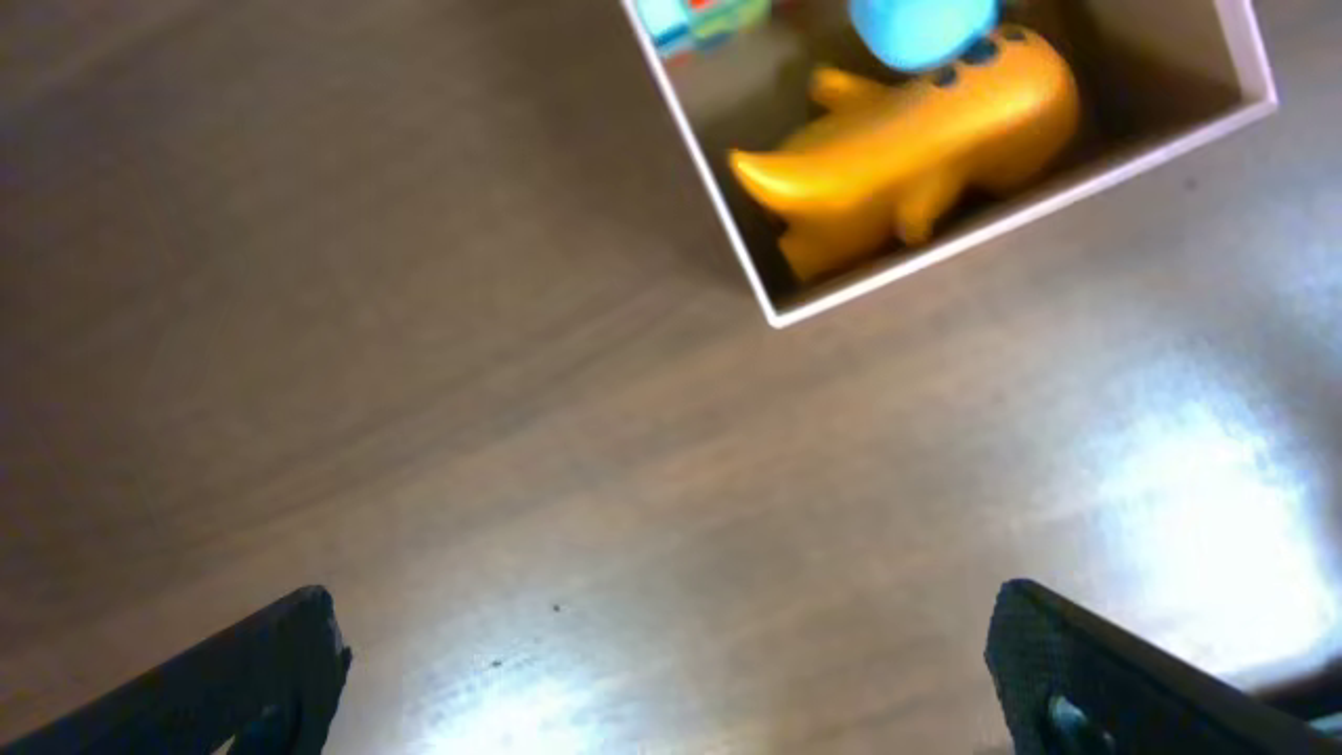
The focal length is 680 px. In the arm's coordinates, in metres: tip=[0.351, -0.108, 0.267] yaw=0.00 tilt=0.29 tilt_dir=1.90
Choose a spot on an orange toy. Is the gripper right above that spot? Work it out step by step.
Orange toy: at (869, 175)
Where the gripper would land: (720, 350)
Error right in the picture ≈ 0.061 m
Error up in the picture ≈ 0.083 m
Picture right, in the arm's axes = (cos(yaw), sin(yaw)) = (cos(0.00), sin(0.00)) = (1.000, 0.000)
Picture up, in the arm's axes = (-sin(yaw), cos(yaw)) = (0.000, 1.000)
Move = error right × picture right + error up × picture up = 0.061 × (1.000, 0.000) + 0.083 × (0.000, 1.000) = (0.061, 0.083) m
Target = tip + move = (0.351, -0.108) + (0.061, 0.083) = (0.412, -0.025) m
Distance to move = √(0.061² + 0.083²) = 0.103 m
Lined up (within 0.02 m)? 0.103 ≥ 0.02, so no
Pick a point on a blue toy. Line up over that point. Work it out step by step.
Blue toy: at (919, 32)
Where the gripper would land: (720, 350)
Error right in the picture ≈ 0.077 m
Error up in the picture ≈ 0.137 m
Picture right, in the arm's axes = (cos(yaw), sin(yaw)) = (cos(0.00), sin(0.00)) = (1.000, 0.000)
Picture up, in the arm's axes = (-sin(yaw), cos(yaw)) = (0.000, 1.000)
Move = error right × picture right + error up × picture up = 0.077 × (1.000, 0.000) + 0.137 × (0.000, 1.000) = (0.077, 0.137) m
Target = tip + move = (0.351, -0.108) + (0.077, 0.137) = (0.428, 0.029) m
Distance to move = √(0.077² + 0.137²) = 0.157 m
Lined up before moving (within 0.02 m)? 0.157 ≥ 0.02, so no
